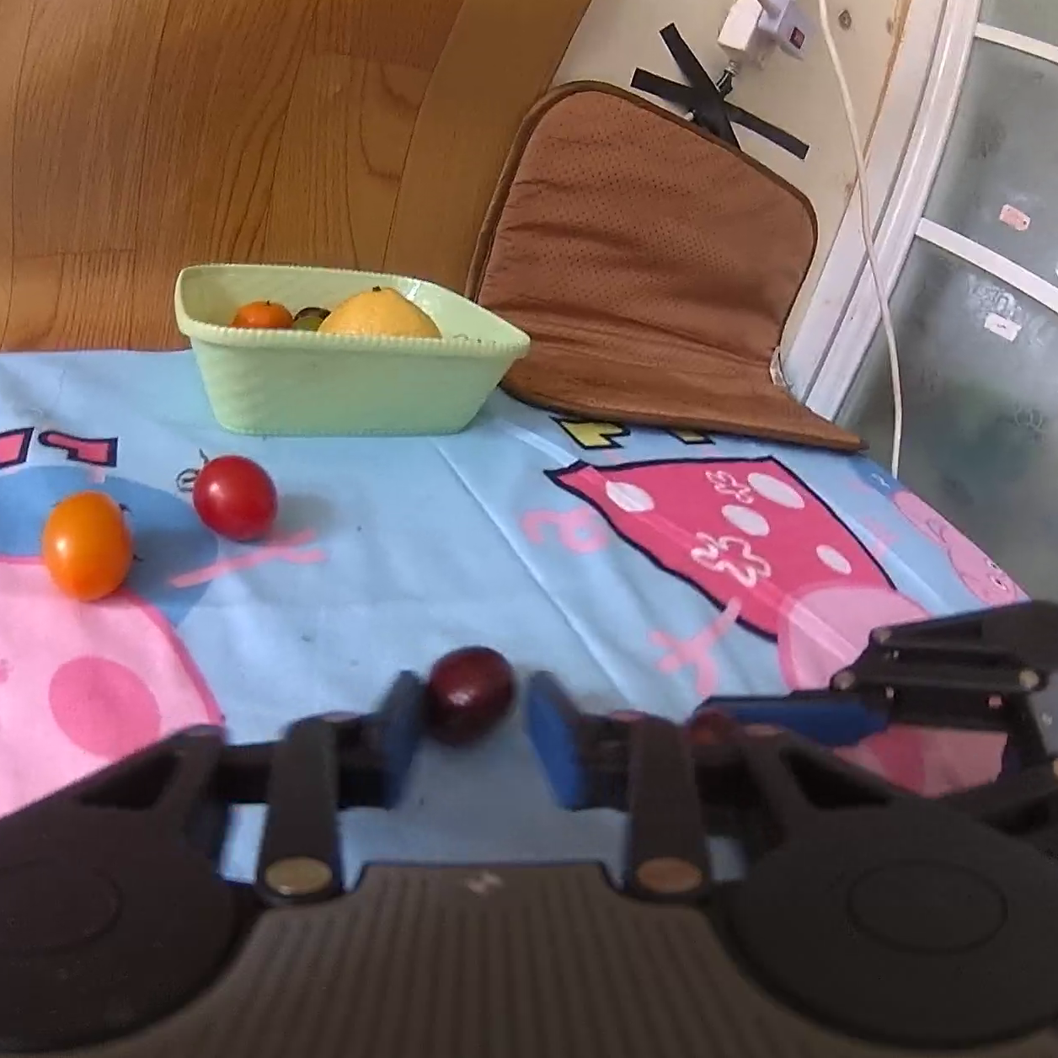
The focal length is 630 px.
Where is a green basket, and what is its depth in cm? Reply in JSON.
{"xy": [342, 385], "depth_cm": 26.4}
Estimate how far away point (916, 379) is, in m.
0.550
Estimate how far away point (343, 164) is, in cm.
35.9
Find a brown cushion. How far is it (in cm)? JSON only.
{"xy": [645, 250], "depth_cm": 47.2}
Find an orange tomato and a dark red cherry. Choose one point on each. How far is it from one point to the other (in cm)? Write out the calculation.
Orange tomato: pixel (87, 545), depth ~ 15.4 cm
Dark red cherry: pixel (470, 692), depth ~ 15.0 cm
Gap in the image plane ~ 11.6 cm
Depth gap = 15.4 - 15.0 = 0.4 cm
Total distance = sqrt(gap in the image plane**2 + depth gap**2) = sqrt(11.6**2 + 0.4**2) = 11.6 cm
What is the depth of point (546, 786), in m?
0.157
